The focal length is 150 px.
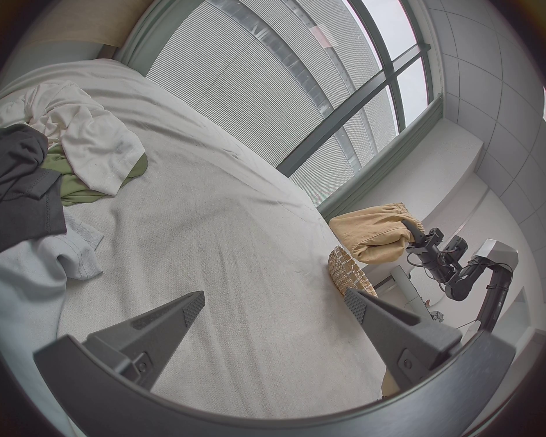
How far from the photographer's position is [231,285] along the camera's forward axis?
0.692 ft

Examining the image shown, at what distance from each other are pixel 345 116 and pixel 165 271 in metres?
1.578

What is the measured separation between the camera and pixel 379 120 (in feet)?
4.162

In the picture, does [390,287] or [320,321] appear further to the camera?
[390,287]

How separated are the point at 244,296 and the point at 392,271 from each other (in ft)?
7.766

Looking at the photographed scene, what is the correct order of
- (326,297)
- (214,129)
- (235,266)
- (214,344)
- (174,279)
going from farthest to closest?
1. (214,129)
2. (326,297)
3. (235,266)
4. (174,279)
5. (214,344)

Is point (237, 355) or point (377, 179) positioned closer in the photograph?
point (237, 355)

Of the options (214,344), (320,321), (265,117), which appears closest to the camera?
(214,344)

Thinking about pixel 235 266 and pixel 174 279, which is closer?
pixel 174 279

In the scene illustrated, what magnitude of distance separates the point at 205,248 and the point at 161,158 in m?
0.218

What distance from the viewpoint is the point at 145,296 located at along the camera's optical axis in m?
0.116

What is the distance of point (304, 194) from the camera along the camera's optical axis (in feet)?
4.646

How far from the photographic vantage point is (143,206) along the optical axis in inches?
6.91

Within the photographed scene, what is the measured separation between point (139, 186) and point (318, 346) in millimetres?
427

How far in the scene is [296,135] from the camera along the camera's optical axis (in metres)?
1.269

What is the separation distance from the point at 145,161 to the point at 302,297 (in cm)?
42.0

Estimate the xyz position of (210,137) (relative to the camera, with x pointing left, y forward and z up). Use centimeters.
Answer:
(26.5, 56.2, 34.3)

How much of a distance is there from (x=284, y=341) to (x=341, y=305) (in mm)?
293

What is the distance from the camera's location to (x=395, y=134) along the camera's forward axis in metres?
1.463

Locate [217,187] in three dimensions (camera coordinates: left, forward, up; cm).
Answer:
(13.6, 35.5, 7.7)

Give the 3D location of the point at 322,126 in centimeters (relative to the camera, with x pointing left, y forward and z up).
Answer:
(-46.3, 123.1, 84.9)

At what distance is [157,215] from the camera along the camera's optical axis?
187 mm

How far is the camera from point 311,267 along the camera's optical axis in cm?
44.0
